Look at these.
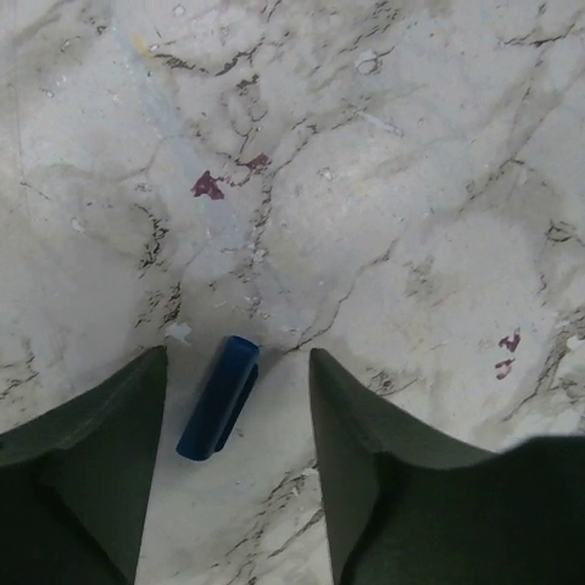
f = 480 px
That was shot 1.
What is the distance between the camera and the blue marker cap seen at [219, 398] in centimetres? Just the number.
15.5
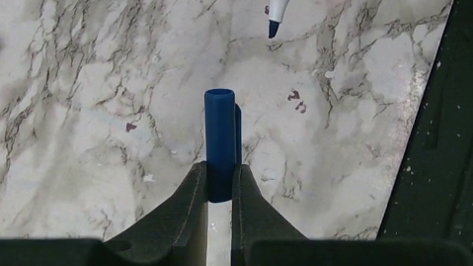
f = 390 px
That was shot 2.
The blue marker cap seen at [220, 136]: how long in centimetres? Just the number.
4.1
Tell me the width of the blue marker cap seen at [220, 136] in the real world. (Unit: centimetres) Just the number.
1.3
